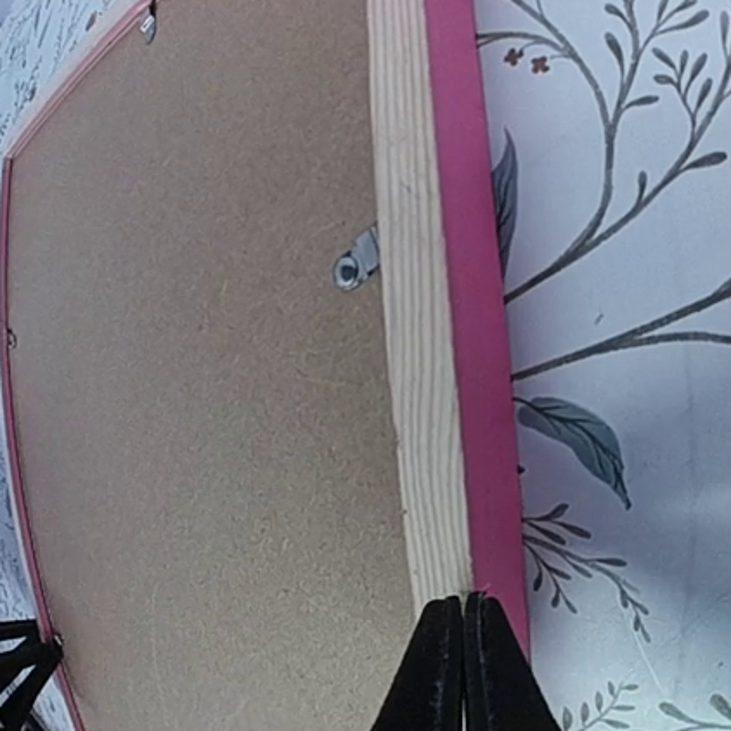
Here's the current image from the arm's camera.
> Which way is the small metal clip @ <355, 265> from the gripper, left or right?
Left for the small metal clip @ <355, 265>.
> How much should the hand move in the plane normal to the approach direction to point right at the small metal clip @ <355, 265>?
Move the gripper 22 mm left and 44 mm up.
